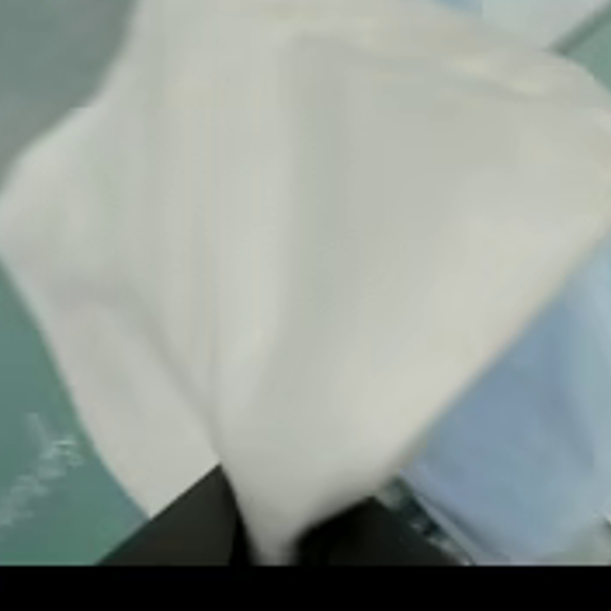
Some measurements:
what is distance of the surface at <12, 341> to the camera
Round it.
Roughly 50 cm from the viewpoint.
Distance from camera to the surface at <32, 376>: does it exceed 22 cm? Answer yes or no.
yes
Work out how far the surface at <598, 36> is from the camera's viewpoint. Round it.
That's 46 cm.
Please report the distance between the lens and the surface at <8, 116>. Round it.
That's 48 cm.
